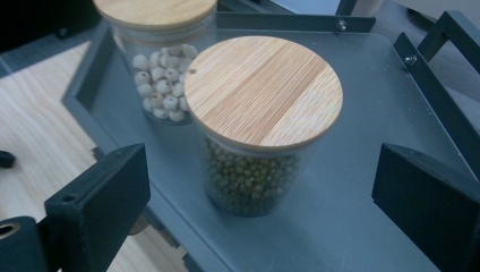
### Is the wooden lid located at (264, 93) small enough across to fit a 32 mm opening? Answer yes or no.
No.

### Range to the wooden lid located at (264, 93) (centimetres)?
Around 9.7 cm.

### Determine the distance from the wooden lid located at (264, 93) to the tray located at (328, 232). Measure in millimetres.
Around 98 mm.

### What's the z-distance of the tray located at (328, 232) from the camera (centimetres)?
Around 14.4 cm.

